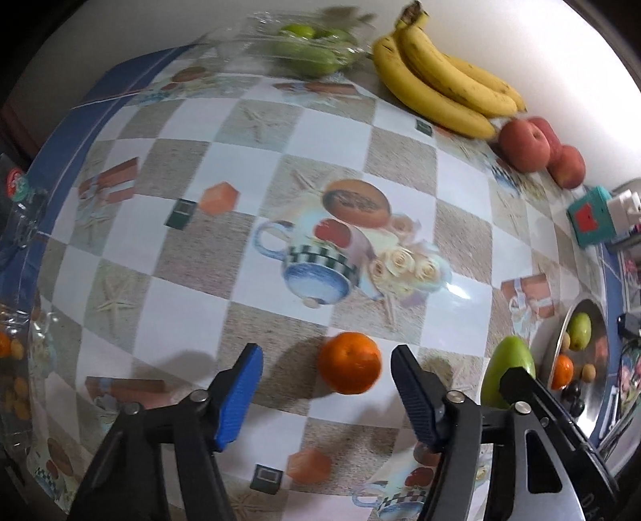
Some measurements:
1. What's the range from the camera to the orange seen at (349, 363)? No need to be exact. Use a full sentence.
As far as I can tell, the orange seen at (349, 363) is 5 inches from the camera.
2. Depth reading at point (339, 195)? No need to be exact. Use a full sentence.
Point (339, 195) lies at roughly 7 inches from the camera.
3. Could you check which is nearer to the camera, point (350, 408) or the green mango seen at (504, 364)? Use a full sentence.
The nearer to the camera, of point (350, 408) and the green mango seen at (504, 364), is the green mango seen at (504, 364).
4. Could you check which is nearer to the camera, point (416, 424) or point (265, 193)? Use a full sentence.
Of the two, point (416, 424) and point (265, 193), the one nearest the camera is point (416, 424).
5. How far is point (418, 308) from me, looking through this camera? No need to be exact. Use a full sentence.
Point (418, 308) is at a depth of 6 inches.
